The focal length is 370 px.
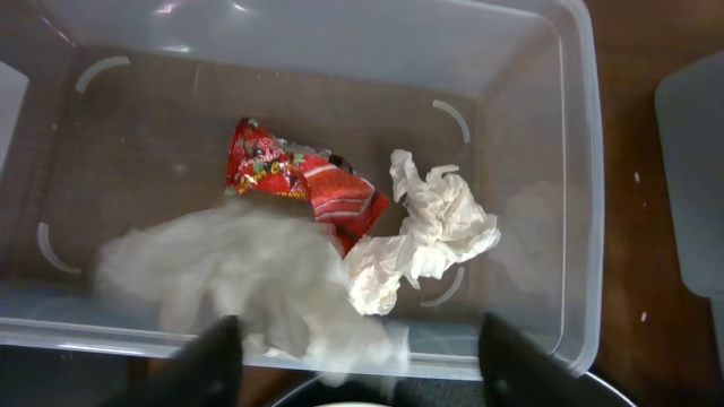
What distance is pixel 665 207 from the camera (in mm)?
275

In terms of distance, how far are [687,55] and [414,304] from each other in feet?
1.015

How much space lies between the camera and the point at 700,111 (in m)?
0.245

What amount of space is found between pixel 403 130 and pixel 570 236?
5.46 inches

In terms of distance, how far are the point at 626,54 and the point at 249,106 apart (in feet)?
0.992

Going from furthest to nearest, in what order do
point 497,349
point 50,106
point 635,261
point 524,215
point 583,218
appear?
point 635,261
point 50,106
point 524,215
point 583,218
point 497,349

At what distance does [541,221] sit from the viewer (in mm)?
181

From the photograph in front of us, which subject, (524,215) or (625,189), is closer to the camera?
(524,215)

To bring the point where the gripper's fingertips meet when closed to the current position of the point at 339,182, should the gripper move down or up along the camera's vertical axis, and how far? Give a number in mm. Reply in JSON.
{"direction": "up", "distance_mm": 45}

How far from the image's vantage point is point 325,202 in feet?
0.642

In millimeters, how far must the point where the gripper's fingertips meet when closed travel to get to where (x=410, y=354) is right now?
65

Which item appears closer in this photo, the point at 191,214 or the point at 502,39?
the point at 502,39

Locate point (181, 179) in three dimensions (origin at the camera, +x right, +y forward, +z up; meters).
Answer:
(-0.120, 0.241, 0.017)

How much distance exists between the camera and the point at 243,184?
0.203 metres

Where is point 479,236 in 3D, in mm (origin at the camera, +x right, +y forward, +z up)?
(68, 217, -19)

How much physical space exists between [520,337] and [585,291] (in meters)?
0.094

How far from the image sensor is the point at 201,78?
0.255 metres

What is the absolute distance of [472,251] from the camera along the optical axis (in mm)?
217

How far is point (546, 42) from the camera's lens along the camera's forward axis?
18.7cm

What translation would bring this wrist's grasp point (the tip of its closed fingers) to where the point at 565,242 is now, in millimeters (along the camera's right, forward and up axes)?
(90, 67, 17)

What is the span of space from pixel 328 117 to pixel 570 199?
0.536 ft

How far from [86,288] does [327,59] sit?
0.700 ft

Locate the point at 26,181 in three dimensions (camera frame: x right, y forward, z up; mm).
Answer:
(-206, 222, 14)

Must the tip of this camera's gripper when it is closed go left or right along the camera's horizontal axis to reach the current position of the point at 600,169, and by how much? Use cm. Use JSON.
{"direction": "right", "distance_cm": 10.6}

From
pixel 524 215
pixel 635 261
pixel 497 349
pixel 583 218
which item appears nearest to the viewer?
pixel 497 349

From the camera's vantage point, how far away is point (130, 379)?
0.216m

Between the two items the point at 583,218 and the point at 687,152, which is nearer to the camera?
the point at 583,218
